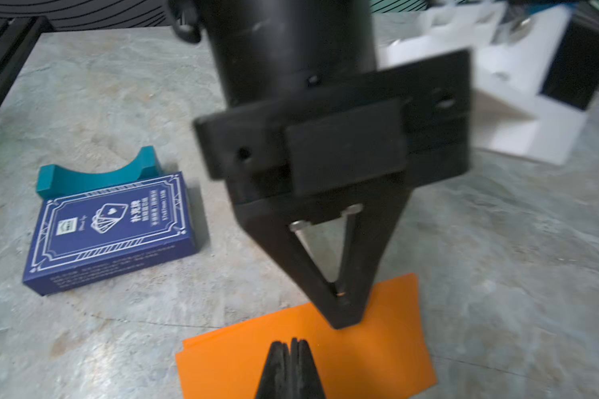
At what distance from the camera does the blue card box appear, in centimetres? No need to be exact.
Around 17cm.

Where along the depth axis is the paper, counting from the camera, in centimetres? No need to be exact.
Around 14cm.

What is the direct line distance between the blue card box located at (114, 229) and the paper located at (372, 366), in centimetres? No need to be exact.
Around 17cm.

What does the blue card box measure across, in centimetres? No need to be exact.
Around 6cm.

